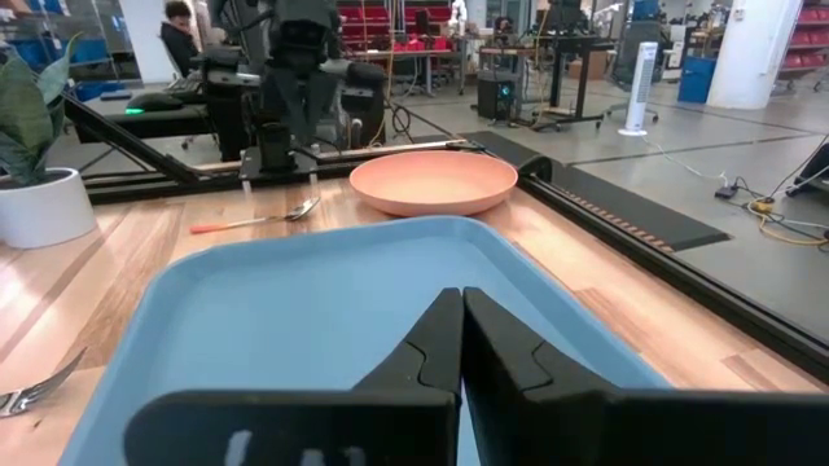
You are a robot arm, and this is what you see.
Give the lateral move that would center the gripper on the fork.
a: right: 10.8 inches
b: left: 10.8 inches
b

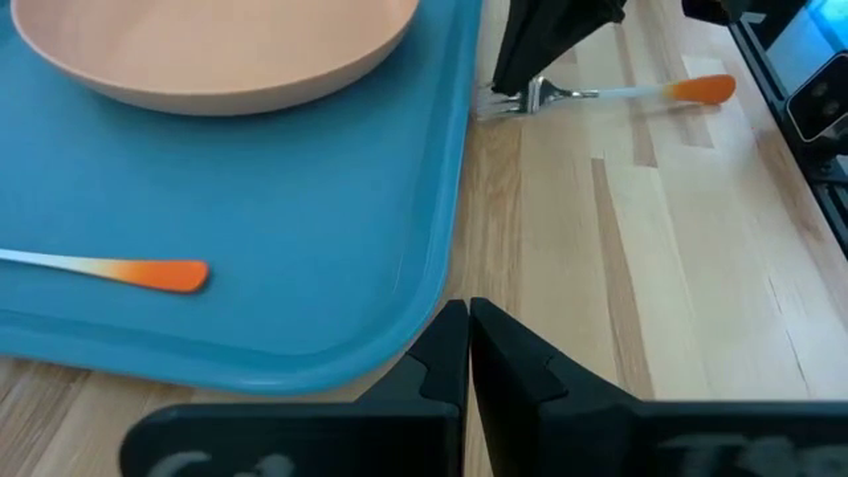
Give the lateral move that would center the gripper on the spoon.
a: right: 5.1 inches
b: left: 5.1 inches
b

